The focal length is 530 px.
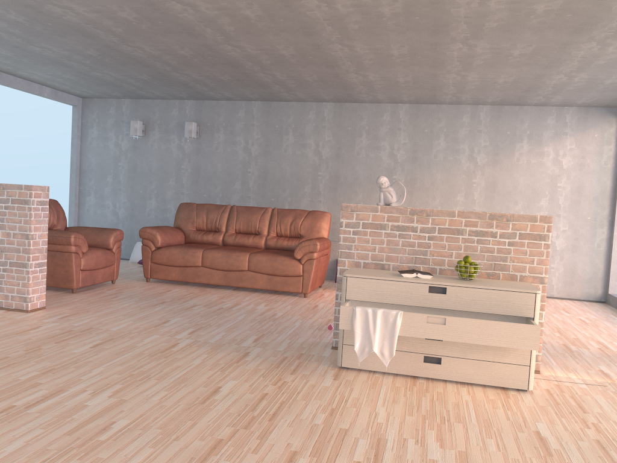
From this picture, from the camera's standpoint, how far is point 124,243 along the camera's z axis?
8286mm

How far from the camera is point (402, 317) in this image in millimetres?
3097

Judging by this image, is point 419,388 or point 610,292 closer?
point 419,388

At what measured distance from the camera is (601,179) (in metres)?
6.77

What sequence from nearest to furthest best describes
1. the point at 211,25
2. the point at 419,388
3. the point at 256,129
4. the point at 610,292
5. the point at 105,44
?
1. the point at 419,388
2. the point at 211,25
3. the point at 105,44
4. the point at 610,292
5. the point at 256,129

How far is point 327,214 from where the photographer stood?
6656 mm

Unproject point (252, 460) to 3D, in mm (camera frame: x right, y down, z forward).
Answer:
(-224, 920, 2144)

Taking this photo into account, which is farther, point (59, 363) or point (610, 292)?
point (610, 292)

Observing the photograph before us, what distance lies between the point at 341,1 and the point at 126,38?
2274mm

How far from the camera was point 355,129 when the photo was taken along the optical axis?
293 inches

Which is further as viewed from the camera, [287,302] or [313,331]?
[287,302]

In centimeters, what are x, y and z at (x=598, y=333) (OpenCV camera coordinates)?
(270, 95, 498)

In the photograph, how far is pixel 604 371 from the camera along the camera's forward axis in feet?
12.2

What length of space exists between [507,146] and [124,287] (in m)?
5.07

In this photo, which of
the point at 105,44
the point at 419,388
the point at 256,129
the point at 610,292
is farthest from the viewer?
the point at 256,129

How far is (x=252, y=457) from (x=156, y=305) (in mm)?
3089

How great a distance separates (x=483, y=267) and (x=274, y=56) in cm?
301

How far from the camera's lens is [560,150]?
22.5 feet

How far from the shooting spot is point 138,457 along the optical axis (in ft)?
6.93

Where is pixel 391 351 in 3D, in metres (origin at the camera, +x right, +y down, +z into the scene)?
(0.48, 0.70, 3.11)

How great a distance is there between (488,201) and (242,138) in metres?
3.56

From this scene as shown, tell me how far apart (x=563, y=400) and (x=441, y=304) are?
861mm

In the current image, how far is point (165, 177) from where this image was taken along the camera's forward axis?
26.5 ft
